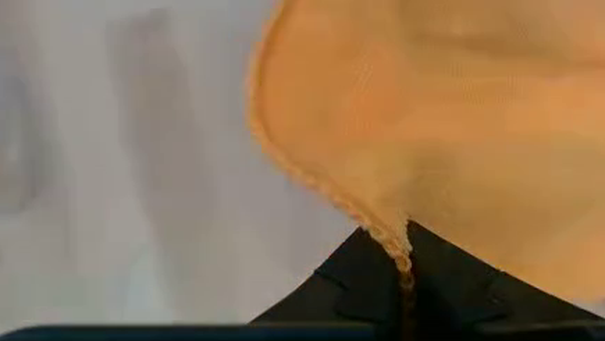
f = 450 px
<question>Say the depth of point (220, 71).</question>
<answer>318 millimetres</answer>
<question>In this photo, does point (3, 297) lie less than 730 millimetres from the point the shot was taken from?</question>
<answer>yes</answer>
<question>Find the depth of point (231, 160).</question>
<answer>307 millimetres</answer>
<question>Need depth of point (205, 242) from the camera.</question>
<answer>302 millimetres</answer>
<question>Distance of point (3, 297) relative to point (205, 242)?</question>
<answer>161 millimetres</answer>
<question>distance from camera to point (127, 56)?</question>
<answer>340 millimetres</answer>
